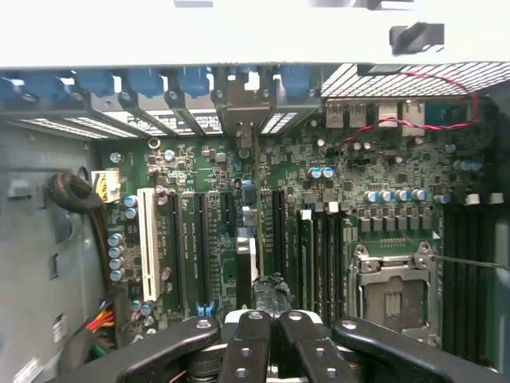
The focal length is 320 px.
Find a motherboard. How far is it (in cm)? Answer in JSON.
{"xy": [308, 211], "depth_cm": 23.4}
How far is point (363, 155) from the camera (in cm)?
25.2
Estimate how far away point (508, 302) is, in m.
0.257
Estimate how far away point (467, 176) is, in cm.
25.8
